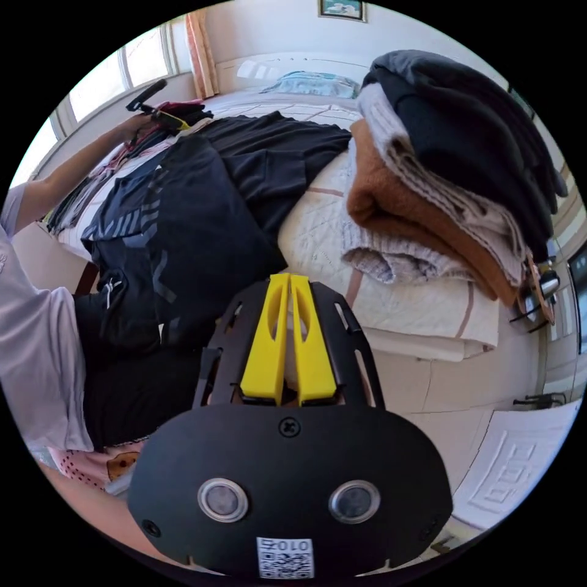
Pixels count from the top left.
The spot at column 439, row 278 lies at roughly 0.196 m from the camera.
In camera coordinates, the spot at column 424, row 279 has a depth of 0.195 m.
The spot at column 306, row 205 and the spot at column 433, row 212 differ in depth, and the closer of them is the spot at column 433, row 212.
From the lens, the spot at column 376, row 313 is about 0.236 m away.
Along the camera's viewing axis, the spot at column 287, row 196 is 0.237 m out.
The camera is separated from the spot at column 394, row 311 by 0.227 m.
